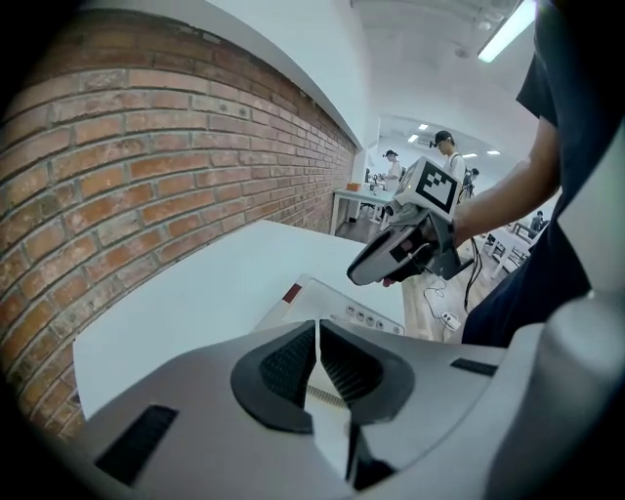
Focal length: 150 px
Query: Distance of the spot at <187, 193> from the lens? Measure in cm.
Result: I'd say 33.3 centimetres.
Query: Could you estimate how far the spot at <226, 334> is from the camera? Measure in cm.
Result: Around 22.4 centimetres.
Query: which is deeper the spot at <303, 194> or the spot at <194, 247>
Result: The more distant is the spot at <303, 194>.
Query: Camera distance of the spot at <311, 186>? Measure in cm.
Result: Estimated at 109.2 centimetres.
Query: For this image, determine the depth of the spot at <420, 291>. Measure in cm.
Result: The spot at <420, 291> sits about 129.5 centimetres away.
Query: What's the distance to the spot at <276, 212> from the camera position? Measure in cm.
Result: 78.3 centimetres.
